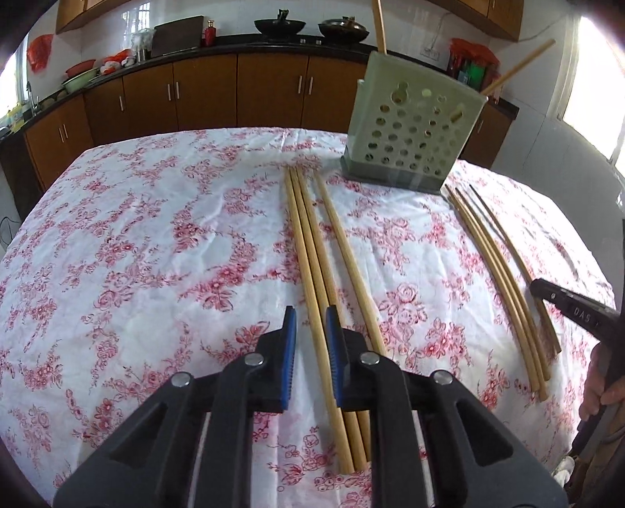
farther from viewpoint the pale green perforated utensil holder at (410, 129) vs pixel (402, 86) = The pale green perforated utensil holder at (410, 129)
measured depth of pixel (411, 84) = 16 cm
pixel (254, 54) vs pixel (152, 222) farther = Pixel (254, 54)
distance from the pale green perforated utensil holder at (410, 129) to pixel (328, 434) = 26 cm
